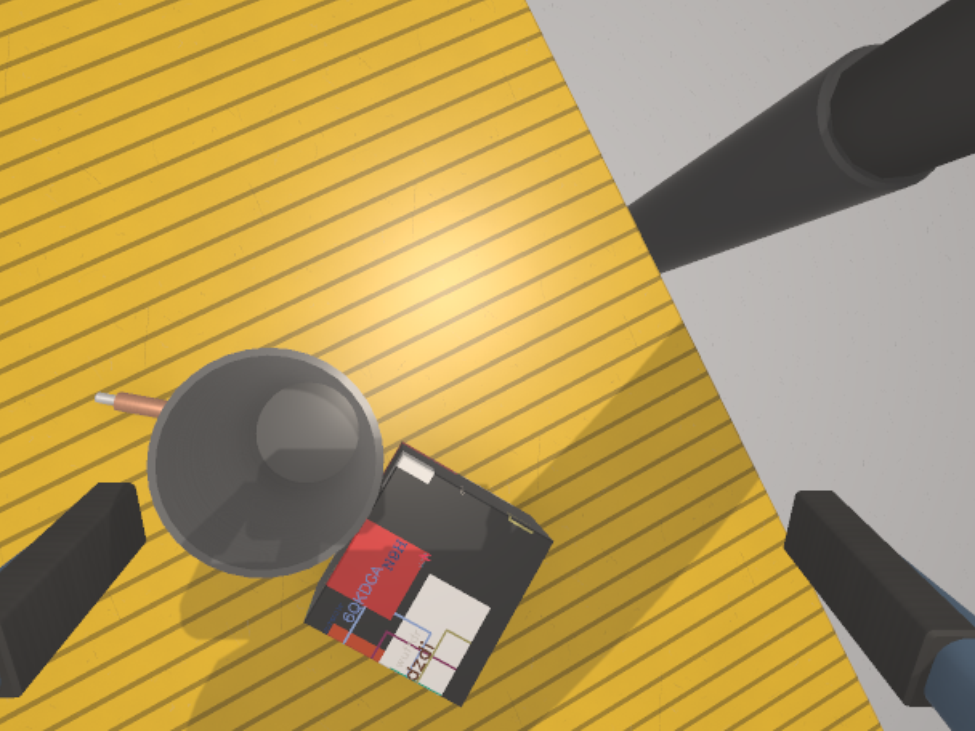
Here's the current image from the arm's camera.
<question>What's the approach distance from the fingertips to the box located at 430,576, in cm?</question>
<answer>14 cm</answer>
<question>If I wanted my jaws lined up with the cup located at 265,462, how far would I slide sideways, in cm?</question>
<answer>Left: 11 cm</answer>
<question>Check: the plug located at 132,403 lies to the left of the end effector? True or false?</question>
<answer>True</answer>
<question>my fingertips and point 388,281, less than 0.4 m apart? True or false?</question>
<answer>True</answer>
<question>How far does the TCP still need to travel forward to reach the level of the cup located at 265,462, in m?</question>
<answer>0.20 m</answer>
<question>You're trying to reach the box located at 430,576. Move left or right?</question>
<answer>Left</answer>
